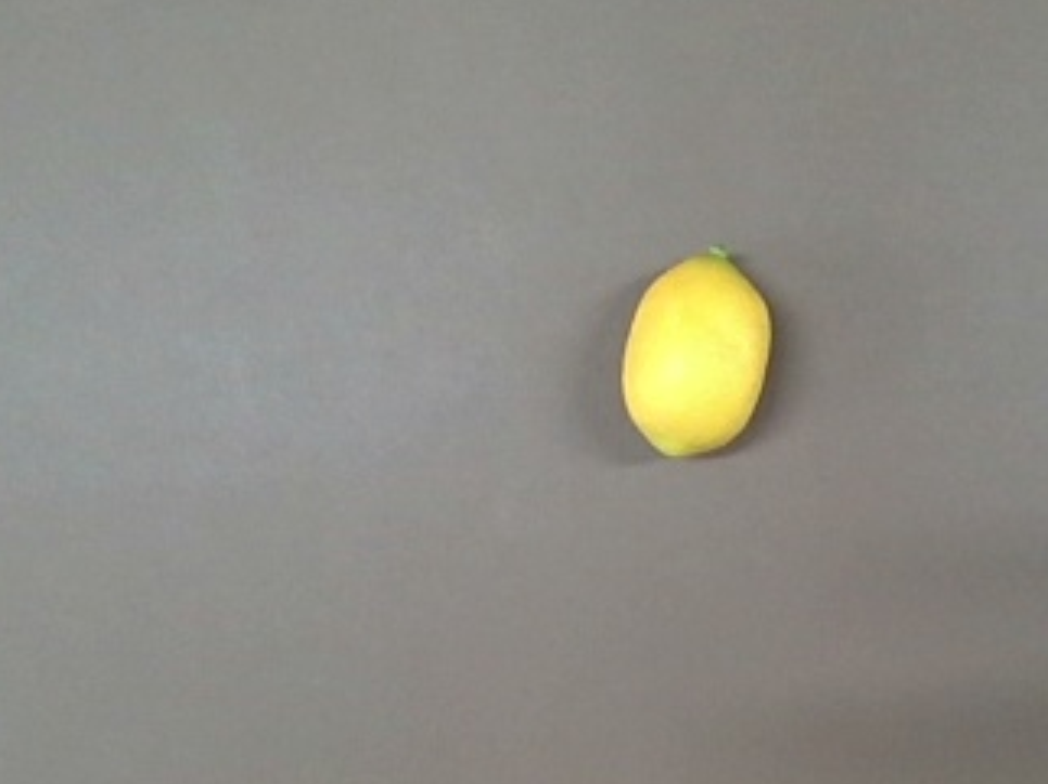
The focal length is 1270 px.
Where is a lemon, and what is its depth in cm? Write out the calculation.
Position in the image: (701, 323)
Edge pixels: (696, 255), (696, 453)
Apparent size = 453 - 255 = 198 px
Real size ≈ 8.4 cm
Depth = focal length × real size / apparent size = 1270 × 8.4 / 198 = 53.9 cm
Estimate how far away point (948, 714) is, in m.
0.605
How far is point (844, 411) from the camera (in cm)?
59.0
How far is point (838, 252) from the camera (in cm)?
58.2
